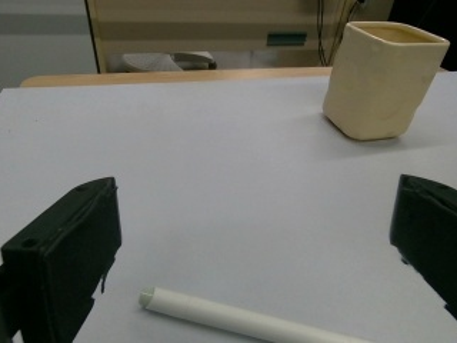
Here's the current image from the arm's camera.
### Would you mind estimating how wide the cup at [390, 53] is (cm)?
9.7 centimetres

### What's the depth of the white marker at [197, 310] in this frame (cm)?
17.6 centimetres

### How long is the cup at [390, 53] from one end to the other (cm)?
14.0 centimetres

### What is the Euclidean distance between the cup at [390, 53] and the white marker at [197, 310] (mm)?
273 millimetres

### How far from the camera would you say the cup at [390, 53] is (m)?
0.282 metres

